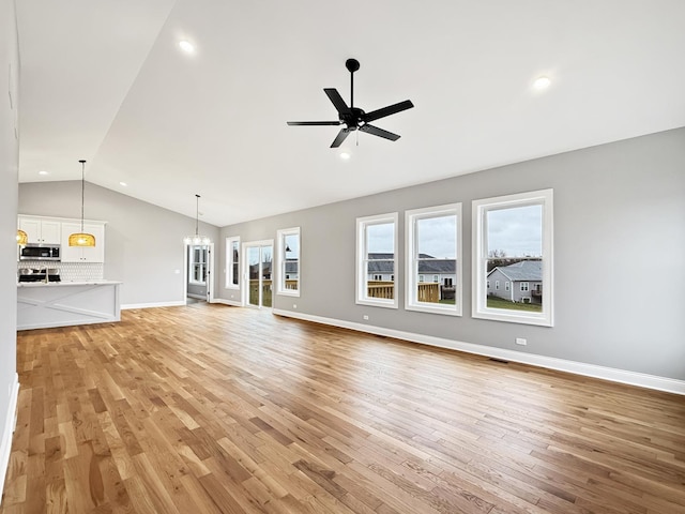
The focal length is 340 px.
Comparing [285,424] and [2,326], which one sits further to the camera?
[285,424]

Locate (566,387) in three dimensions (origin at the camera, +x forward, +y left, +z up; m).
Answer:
(3.75, -2.50, -1.45)

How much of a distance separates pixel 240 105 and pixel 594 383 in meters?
5.54

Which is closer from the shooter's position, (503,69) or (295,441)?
(295,441)

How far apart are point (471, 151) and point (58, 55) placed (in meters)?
4.86

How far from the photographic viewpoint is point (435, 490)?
201cm

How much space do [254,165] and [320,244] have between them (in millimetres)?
2424

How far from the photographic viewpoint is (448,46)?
3.07 m

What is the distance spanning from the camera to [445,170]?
17.5ft

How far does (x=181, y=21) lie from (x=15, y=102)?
163 cm

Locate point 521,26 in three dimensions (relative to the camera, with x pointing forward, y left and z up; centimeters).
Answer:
(277, -148, 190)

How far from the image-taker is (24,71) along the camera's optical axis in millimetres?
3580

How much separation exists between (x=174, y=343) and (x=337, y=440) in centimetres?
417

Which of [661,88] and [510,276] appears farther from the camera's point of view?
[510,276]

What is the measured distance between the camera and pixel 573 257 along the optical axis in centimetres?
425

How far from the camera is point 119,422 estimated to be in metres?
2.84

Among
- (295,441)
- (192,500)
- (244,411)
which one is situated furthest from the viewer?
(244,411)

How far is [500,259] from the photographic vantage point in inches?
198

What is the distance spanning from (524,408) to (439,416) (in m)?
0.88

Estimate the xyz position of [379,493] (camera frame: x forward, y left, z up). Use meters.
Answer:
(1.98, -0.22, -1.39)

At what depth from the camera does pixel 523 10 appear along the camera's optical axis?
8.64ft

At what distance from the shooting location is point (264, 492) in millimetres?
1979

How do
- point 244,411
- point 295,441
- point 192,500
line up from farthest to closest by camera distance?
point 244,411 > point 295,441 > point 192,500
